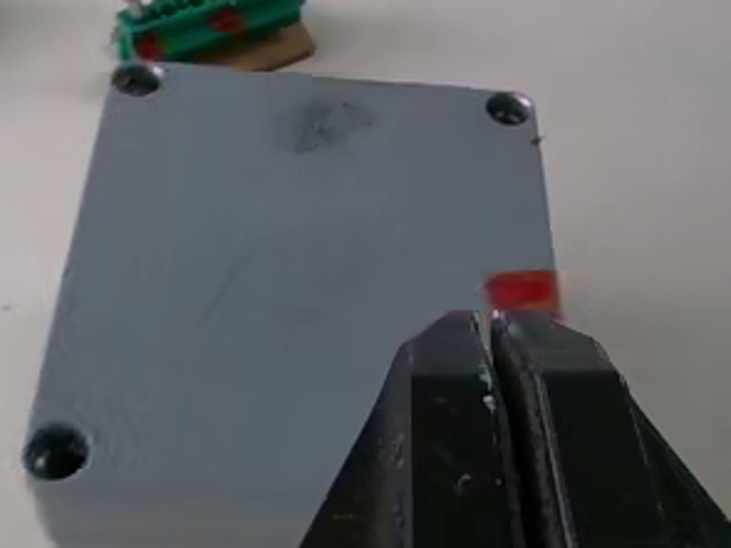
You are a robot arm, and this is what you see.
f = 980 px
**Question:** If I drew a straight line from the spot at (x=657, y=492) to the spot at (x=328, y=68), how long would it be? Report lengths in meters. Reply in plain English.
**Answer:** Measured in 3D, the distance from the spot at (x=657, y=492) to the spot at (x=328, y=68) is 0.195 metres.

**Question:** What's the spatial distance between the spot at (x=105, y=18) and the spot at (x=439, y=102)? Report lengths in meters. Reply in plain English.
**Answer:** The Euclidean distance from the spot at (x=105, y=18) to the spot at (x=439, y=102) measures 0.122 metres.

**Question:** Could you figure out which of the spot at (x=87, y=370) and the spot at (x=328, y=68) is farther away? Reply in plain English.
**Answer:** Of the pair the spot at (x=87, y=370) and the spot at (x=328, y=68), the one farther out is the spot at (x=328, y=68).

**Question:** In the actual world, the spot at (x=87, y=370) is how far from the spot at (x=531, y=244)? Report lengths in meters. Reply in plain English.
**Answer:** A string stretched from the spot at (x=87, y=370) to the spot at (x=531, y=244) would measure 0.068 metres.

